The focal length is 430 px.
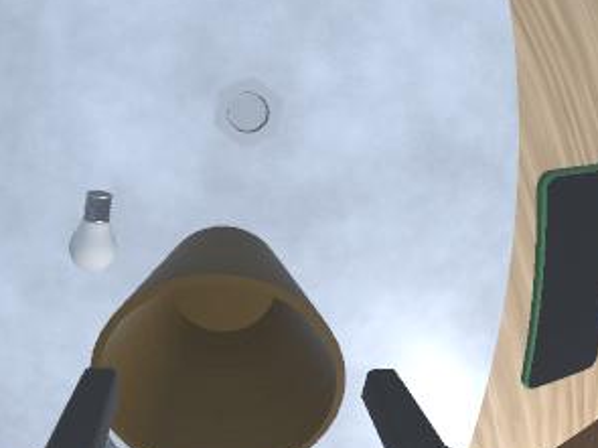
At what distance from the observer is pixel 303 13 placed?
0.568 ft

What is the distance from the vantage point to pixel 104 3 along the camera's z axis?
0.158 metres

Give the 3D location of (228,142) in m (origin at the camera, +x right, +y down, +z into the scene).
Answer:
(-0.030, -0.036, 0.184)

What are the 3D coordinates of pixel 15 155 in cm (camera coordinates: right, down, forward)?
(-12.9, -3.9, 16.9)

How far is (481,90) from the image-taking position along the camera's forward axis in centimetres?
19.3

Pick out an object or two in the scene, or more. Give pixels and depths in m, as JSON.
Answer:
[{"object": "bulb", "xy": [94, 234], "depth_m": 0.168}, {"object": "cup", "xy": [221, 361], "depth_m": 0.186}, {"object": "phone", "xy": [572, 270], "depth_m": 0.221}, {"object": "nut", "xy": [256, 134], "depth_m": 0.172}]

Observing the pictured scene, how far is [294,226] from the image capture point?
0.200 m

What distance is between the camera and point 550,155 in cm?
20.8

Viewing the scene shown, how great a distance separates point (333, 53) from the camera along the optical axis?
18.0cm

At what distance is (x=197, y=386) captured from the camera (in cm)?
16.8

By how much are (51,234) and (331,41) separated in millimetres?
157

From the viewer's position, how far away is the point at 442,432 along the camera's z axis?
0.254 metres
